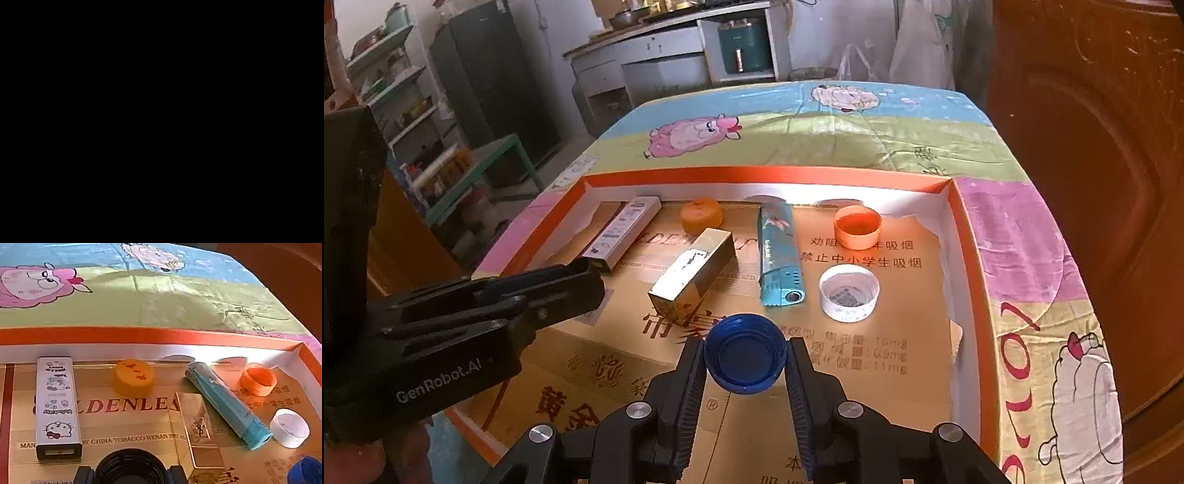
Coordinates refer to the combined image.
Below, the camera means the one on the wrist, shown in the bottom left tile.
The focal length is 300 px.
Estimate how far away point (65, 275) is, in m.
0.314
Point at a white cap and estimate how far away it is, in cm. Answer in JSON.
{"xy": [291, 427], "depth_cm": 19.4}
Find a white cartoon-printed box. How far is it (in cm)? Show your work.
Pixel: (58, 411)
Edges: (35, 409), (77, 408)
Size in pixels = √((77 - 35)² + (409 - 408)²) = 42 px
Actual size ≈ 2.4 cm
Depth = focal length · actual size / size in pixels = 300 · 2.4 / 42 = 17.1 cm
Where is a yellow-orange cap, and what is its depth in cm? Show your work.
Pixel: (134, 376)
Edges: (111, 379), (154, 379)
Size in pixels = 154 - 111 = 43 px
Actual size ≈ 2.9 cm
Depth = focal length · actual size / size in pixels = 300 · 2.9 / 43 = 20.2 cm
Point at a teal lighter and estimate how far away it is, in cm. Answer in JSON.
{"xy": [227, 409], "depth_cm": 19.8}
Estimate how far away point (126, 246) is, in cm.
41.2
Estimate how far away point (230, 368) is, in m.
0.244
